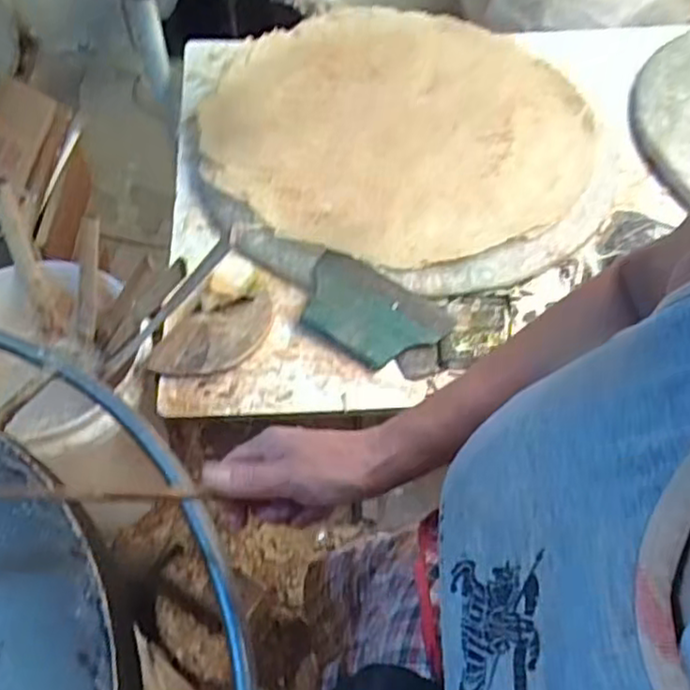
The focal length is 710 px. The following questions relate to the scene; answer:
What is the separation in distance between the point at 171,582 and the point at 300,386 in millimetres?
478

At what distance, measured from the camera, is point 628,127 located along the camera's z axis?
3.737 ft

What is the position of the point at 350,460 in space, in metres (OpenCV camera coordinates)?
(0.003, 0.076, 0.462)

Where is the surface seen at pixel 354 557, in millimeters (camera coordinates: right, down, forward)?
(10, 227, 753)

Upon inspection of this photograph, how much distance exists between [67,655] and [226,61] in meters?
0.990

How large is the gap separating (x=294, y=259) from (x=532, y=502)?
2.353ft

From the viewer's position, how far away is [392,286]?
92.4 centimetres

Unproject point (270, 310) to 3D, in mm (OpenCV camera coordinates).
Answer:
(-95, -43, 906)

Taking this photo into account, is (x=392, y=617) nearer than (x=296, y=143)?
Yes

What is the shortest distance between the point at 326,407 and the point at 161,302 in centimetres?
25.1

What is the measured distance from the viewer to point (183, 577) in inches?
43.25

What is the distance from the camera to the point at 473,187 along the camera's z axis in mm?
1013

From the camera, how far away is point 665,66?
119.5 centimetres

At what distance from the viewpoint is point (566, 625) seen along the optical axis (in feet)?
0.801

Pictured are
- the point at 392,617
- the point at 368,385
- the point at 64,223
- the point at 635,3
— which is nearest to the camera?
the point at 392,617

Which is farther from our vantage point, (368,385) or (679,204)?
(679,204)

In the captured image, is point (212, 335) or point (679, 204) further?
point (679, 204)

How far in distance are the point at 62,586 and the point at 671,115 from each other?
110.8 centimetres

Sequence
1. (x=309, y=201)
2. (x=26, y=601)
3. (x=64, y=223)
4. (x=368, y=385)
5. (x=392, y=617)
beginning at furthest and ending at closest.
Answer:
(x=64, y=223)
(x=309, y=201)
(x=368, y=385)
(x=26, y=601)
(x=392, y=617)

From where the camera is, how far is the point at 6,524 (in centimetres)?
55.2

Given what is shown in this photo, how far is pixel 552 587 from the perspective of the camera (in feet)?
0.838

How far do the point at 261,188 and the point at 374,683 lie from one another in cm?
75.9

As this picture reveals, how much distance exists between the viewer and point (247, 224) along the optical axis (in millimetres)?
988
